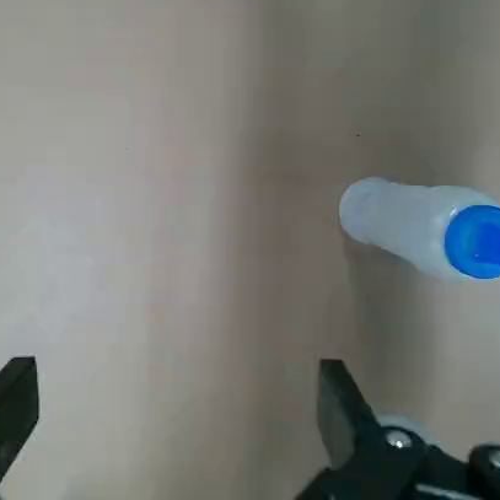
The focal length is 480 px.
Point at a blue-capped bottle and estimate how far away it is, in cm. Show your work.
Pixel: (453, 232)
Endpoints: (465, 278), (474, 190)
Size in the image = sqrt((474 - 465)^2 + (278 - 190)^2) = 88 px
Actual size ≈ 8.0 cm
Distance from the camera = focal length * actual size / size in the image = 480 * 8.0 / 88 = 43.6 cm
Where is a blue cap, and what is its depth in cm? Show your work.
Pixel: (487, 242)
Endpoints: (491, 207), (491, 278)
Size in the image = 278 - 207 = 71 px
Actual size ≈ 5.9 cm
Distance from the camera = focal length * actual size / size in the image = 480 * 5.9 / 71 = 39.9 cm
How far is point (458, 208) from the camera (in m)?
0.411
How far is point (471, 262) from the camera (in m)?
0.394
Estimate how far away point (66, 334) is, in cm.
62.2
